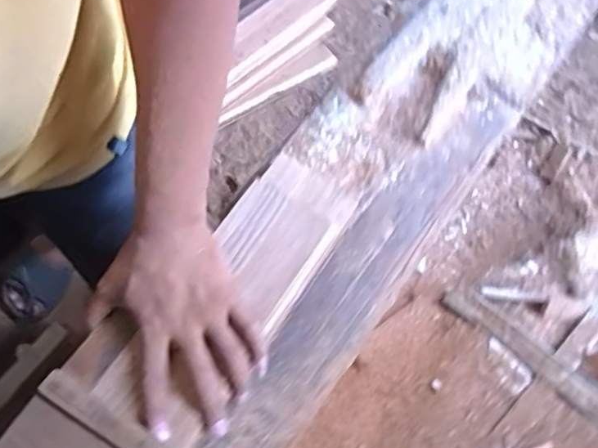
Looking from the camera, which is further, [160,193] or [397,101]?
[397,101]

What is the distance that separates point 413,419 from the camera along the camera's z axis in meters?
0.967

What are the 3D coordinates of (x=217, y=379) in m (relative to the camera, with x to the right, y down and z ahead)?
(-0.070, 0.136, 0.504)

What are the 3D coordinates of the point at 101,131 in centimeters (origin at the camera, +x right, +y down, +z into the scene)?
(-17.6, -8.2, 54.0)

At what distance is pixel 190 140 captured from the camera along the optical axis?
46.6cm

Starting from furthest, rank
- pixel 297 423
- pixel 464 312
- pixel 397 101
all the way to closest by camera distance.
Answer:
pixel 464 312 > pixel 397 101 > pixel 297 423

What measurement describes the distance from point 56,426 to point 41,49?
0.991 feet

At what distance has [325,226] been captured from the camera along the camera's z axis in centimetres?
58.0

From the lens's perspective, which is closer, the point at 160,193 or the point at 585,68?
the point at 160,193

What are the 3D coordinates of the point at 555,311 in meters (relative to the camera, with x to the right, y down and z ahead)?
(0.496, 0.170, 1.083)

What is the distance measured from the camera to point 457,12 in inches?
27.85

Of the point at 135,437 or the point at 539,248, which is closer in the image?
the point at 135,437

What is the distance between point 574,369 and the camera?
3.268 ft

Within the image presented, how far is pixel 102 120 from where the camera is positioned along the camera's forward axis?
0.534 meters

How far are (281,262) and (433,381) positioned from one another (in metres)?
0.564

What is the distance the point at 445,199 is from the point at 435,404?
47.7cm

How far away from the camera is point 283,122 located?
4.665 ft

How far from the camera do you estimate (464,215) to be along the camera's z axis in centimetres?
129.7

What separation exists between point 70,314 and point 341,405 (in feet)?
1.931

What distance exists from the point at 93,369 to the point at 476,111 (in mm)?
496

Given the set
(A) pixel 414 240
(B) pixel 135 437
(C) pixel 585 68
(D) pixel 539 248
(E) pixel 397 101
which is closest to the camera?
(B) pixel 135 437

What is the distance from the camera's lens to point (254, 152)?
1.381 m

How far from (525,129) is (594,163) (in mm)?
181
